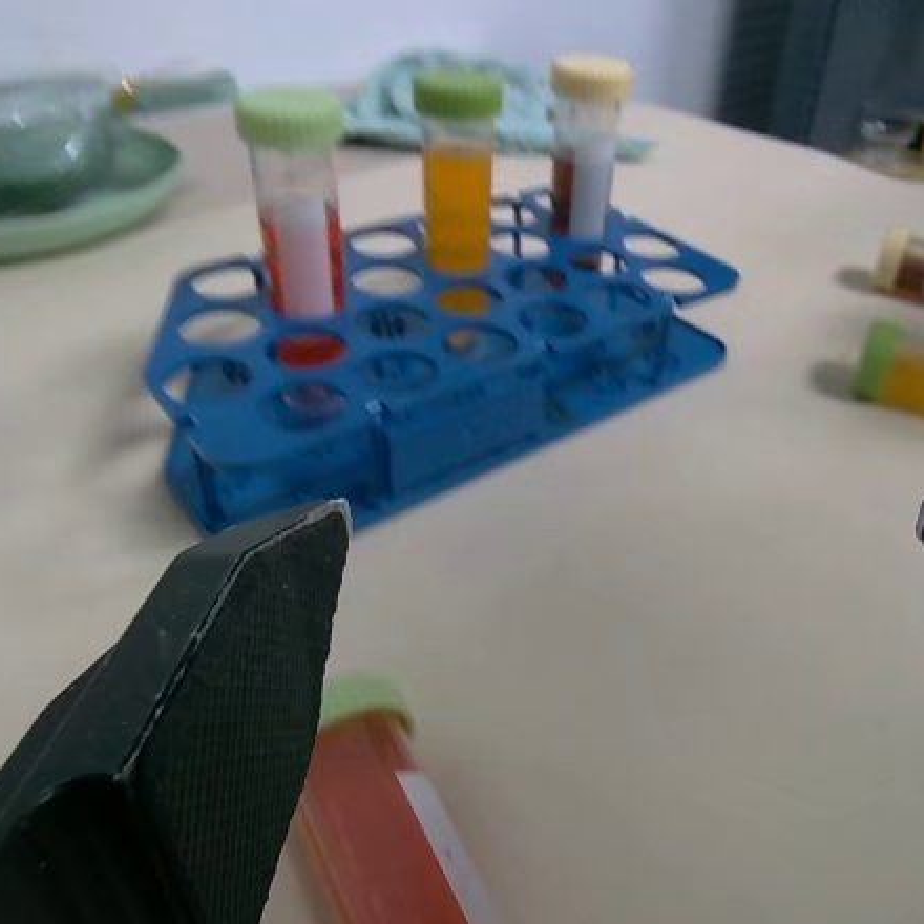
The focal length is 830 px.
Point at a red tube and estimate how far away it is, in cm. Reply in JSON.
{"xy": [383, 834], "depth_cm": 17.6}
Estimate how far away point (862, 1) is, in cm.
106.0
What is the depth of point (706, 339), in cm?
39.9
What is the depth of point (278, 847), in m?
0.078
